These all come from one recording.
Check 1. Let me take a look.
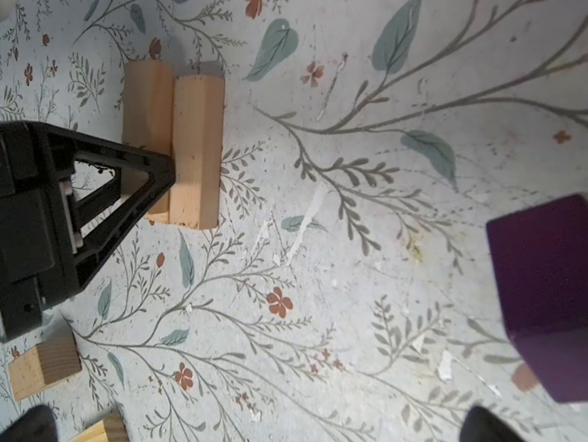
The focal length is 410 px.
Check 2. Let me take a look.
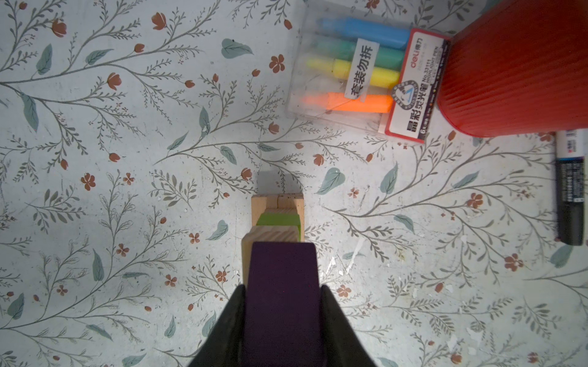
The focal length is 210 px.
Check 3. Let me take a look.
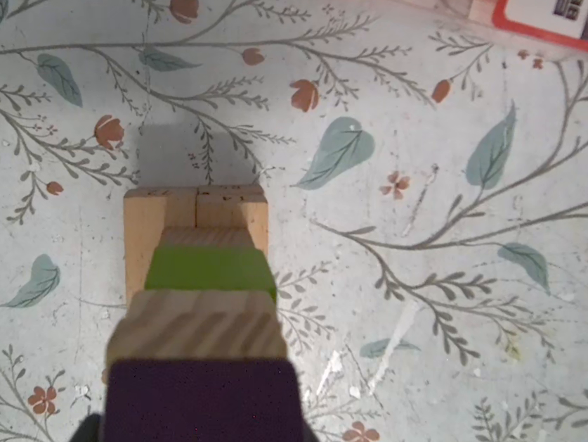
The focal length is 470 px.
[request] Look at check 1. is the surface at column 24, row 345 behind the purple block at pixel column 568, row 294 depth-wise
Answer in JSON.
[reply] {"answer": true}
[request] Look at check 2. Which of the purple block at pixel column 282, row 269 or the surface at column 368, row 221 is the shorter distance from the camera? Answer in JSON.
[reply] {"answer": "purple block at pixel column 282, row 269"}
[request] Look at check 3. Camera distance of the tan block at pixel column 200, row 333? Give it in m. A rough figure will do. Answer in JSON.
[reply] {"answer_m": 0.08}
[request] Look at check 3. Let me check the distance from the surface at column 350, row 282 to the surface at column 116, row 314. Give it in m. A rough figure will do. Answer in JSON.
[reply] {"answer_m": 0.10}
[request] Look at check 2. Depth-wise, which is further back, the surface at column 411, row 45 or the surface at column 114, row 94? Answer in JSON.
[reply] {"answer": "surface at column 114, row 94"}
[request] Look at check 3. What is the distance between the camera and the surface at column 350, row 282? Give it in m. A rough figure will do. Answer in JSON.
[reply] {"answer_m": 0.20}
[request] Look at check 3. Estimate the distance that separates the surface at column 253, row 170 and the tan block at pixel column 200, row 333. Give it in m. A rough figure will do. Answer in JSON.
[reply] {"answer_m": 0.11}
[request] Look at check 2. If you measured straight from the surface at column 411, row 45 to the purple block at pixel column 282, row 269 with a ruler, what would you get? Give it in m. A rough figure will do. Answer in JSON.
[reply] {"answer_m": 0.21}
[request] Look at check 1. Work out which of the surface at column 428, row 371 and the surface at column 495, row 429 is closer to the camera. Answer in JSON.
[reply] {"answer": "surface at column 495, row 429"}
